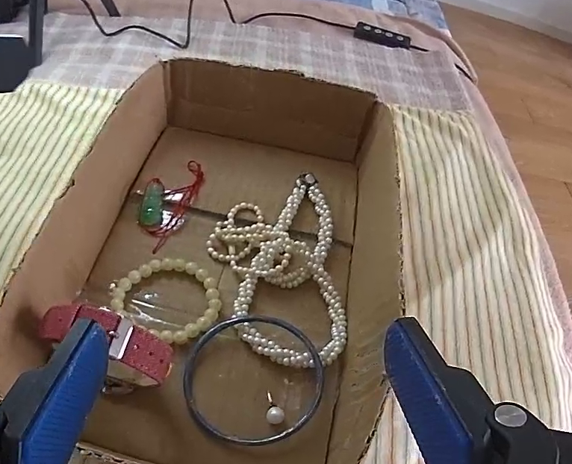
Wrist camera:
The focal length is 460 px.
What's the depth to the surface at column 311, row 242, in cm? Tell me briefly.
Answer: Along the camera's viewing axis, the surface at column 311, row 242 is 29.5 cm out.
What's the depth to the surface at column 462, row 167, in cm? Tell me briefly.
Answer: Along the camera's viewing axis, the surface at column 462, row 167 is 36.9 cm out.
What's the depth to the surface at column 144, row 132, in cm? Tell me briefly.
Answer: Along the camera's viewing axis, the surface at column 144, row 132 is 30.5 cm out.
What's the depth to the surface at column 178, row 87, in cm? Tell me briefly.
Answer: Along the camera's viewing axis, the surface at column 178, row 87 is 32.4 cm out.
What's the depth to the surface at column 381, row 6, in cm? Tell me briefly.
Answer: Along the camera's viewing axis, the surface at column 381, row 6 is 61.5 cm out.
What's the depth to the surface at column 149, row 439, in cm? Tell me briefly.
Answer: Along the camera's viewing axis, the surface at column 149, row 439 is 20.4 cm out.
